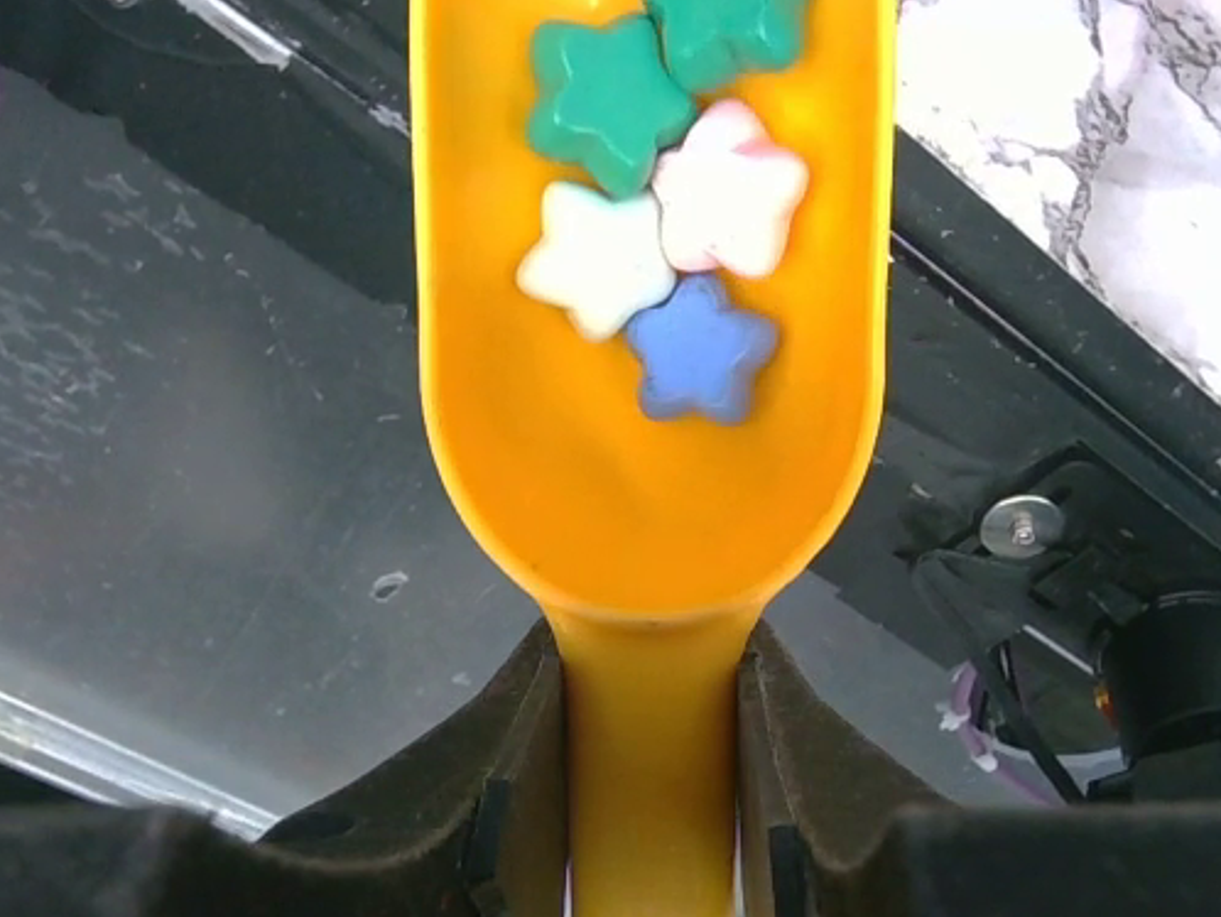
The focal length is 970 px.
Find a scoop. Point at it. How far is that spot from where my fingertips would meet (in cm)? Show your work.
Where the fingertips would meet: at (666, 638), depth ≈ 14.9 cm
Scoop: at (650, 535), depth ≈ 12.7 cm
Ahead = object depth − fingertip depth = 12.7 − 14.9 = -2.2 cm
Right of the fingertips ≈ -0.1 cm
Down from the fingertips ≈ -1.6 cm
Distance = √(ahead² + right² + down²) = √((-2.2)² + (-0.1)² + (-1.6)²) = 2.7 cm
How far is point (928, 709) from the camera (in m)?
0.435
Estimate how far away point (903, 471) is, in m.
0.351
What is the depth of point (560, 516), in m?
0.127
